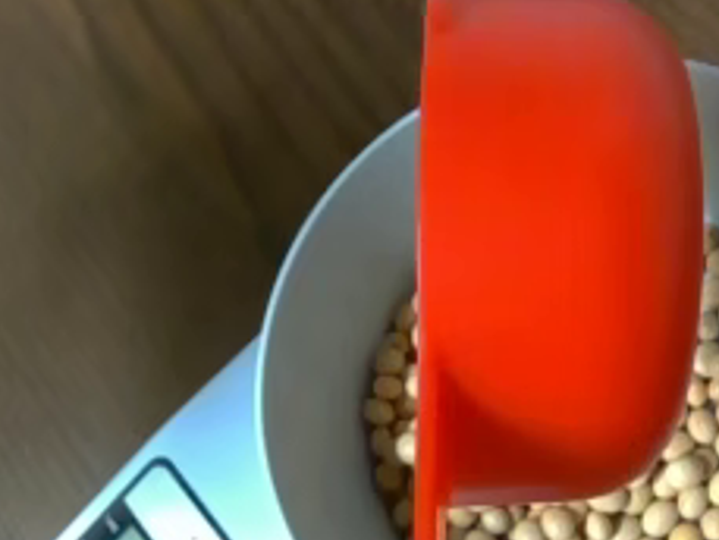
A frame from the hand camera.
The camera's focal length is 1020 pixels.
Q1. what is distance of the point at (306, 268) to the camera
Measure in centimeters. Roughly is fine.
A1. Around 20 centimeters.

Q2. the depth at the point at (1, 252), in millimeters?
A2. Somewhere near 325 millimeters.

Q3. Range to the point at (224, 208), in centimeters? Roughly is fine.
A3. Depth: 30 centimeters.

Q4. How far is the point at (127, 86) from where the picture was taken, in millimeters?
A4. 329 millimeters or so.

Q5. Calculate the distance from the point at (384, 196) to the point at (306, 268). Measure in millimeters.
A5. 21 millimeters or so.

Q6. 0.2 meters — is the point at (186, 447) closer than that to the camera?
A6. nope

